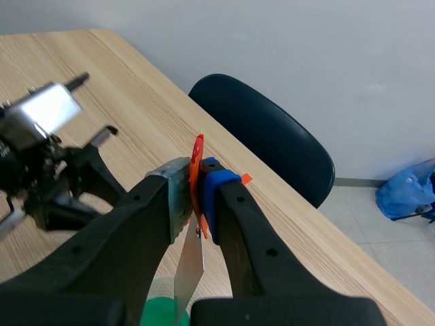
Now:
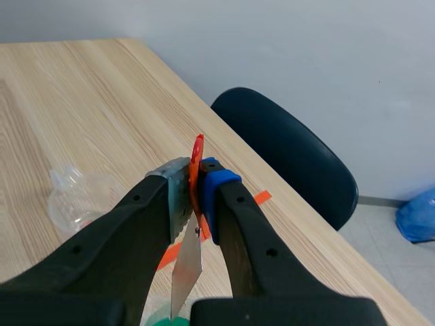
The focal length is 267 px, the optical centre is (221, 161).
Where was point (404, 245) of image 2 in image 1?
[384, 222]
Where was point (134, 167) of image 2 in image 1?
[113, 157]
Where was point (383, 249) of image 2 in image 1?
[365, 228]
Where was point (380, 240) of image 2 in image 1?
[362, 219]
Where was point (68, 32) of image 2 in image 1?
[36, 23]
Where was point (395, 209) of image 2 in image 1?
[375, 189]
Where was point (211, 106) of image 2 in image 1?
[189, 94]
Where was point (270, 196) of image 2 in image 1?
[250, 179]
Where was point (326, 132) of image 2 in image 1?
[306, 116]
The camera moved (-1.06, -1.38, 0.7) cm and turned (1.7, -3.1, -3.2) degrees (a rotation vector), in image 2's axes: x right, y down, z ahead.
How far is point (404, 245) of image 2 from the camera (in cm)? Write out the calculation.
In image 1: (384, 222)
Lens distortion: small
With the camera's turn undone = (384, 222) rotated by (-1.7, 3.1, 3.2) degrees = (402, 243)
Parallax in x = 402 − 404 = -2 px, too small to triangulate
Estimated depth ≈ 157.0 cm
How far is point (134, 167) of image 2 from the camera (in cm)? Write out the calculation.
In image 1: (113, 157)
Lens distortion: small
With the camera's turn undone = (113, 157) rotated by (-1.7, 3.1, 3.2) degrees = (130, 159)
Parallax in y = 159 − 167 = -8 px, too small to triangulate
Estimated depth ≈ 50.5 cm
